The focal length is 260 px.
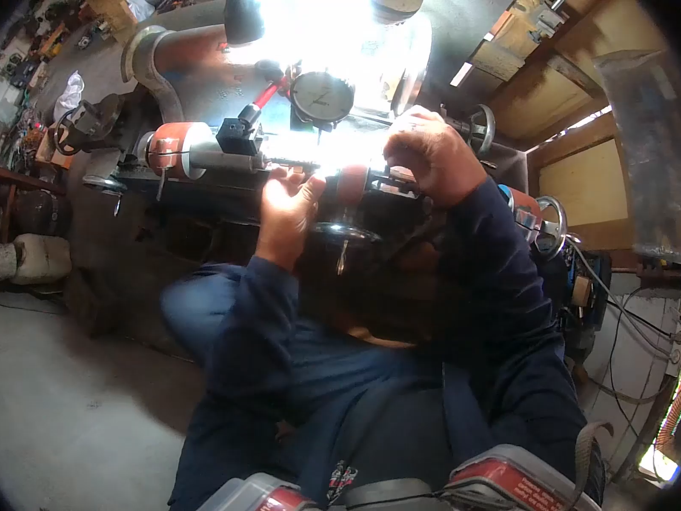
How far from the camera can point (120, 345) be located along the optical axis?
0.818 metres

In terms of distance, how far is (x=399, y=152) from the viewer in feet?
0.854

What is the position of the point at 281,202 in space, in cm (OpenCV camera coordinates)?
(-7.0, -6.3, 30.4)

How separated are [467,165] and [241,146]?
0.243 meters

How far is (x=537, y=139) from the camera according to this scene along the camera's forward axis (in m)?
0.964

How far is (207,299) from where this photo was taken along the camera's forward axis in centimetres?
35.3

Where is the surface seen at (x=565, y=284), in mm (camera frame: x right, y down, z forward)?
(641, 76, 534)

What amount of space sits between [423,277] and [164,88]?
78.0cm

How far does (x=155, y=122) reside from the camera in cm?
43.6

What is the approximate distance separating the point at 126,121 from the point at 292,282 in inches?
21.43

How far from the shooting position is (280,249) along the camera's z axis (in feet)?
1.025

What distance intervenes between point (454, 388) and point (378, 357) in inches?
6.62

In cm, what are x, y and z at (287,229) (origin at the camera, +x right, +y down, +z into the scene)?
(-6.2, -3.0, 30.4)

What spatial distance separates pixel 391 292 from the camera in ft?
2.508

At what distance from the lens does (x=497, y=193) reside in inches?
9.78

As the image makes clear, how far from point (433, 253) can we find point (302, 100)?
0.632 m

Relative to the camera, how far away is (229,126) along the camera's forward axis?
24.9 centimetres
